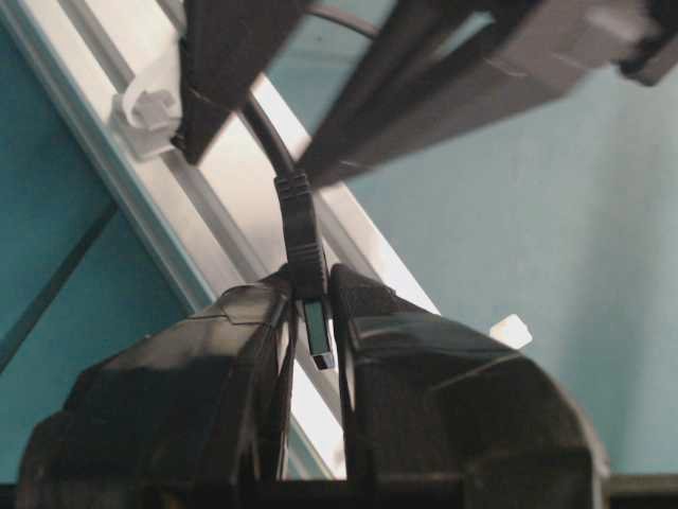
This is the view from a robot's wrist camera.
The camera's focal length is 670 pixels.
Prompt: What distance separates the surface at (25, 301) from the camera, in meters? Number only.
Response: 0.193

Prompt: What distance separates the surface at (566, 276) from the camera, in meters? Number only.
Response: 0.260

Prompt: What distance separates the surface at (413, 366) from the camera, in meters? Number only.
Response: 0.075

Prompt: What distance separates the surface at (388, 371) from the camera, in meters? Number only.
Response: 0.075

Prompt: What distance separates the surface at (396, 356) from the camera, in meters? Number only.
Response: 0.078

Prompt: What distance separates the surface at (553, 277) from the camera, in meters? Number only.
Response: 0.258

